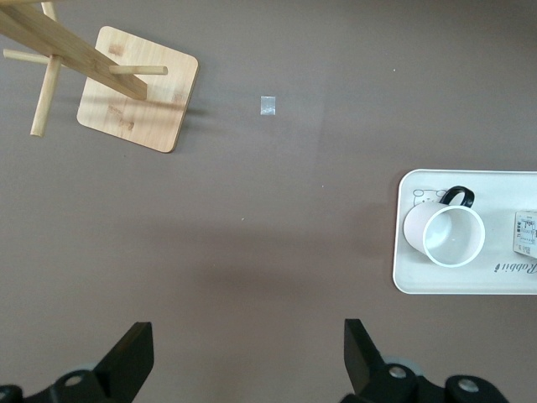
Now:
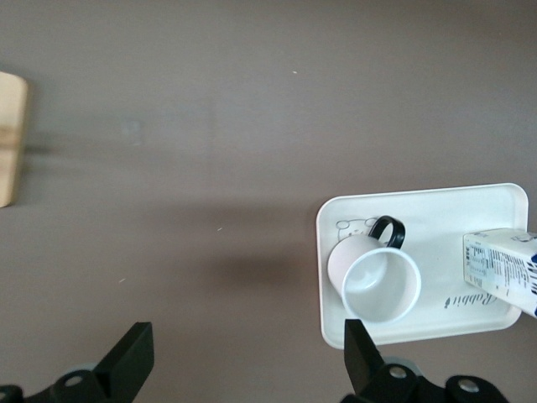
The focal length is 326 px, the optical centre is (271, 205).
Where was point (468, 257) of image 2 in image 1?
[519, 230]
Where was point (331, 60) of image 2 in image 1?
[423, 63]
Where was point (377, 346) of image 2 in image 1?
[436, 297]
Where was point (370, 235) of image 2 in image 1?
[441, 202]
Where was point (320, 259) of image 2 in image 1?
[399, 218]
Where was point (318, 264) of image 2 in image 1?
[396, 222]
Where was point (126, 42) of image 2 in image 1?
[271, 37]
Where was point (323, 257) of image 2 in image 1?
[401, 217]
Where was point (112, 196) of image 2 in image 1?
[245, 152]
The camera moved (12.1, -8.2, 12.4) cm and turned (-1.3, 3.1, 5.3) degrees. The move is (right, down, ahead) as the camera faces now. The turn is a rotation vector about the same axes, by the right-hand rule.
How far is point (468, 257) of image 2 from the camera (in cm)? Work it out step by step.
Same point in image 1: (519, 230)
Lens distortion: small
Without the rotation = (519, 230) rotated by (1.3, -3.1, -5.3) degrees = (493, 200)
Shift in y = 200 − 257 = -57 px
Pixels from centre = 200 − 205 = -5 px
Depth = (focal length × move down − pixels from centre × move ahead) / shift = (326 × (-8.2) − (-5) × 12.4) / (-57) = (-2673.2 − (-62)) / (-57) = -2611.2 / (-57) = 45.8 cm
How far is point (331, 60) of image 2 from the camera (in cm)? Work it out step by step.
Same point in image 1: (423, 63)
Lens distortion: small
Without the rotation = (423, 63) rotated by (1.3, -3.1, -5.3) degrees = (390, 45)
Shift in x = 390 − 331 = 59 px
Pixels from centre = 390 − 271 = 119 px
Depth = (focal length × move right − pixels from centre × move ahead) / shift = (326 × 12.1 − 119 × 12.4) / 59 = (3944.6 − 1475.6) / 59 = 2469 / 59 = 41.8 cm
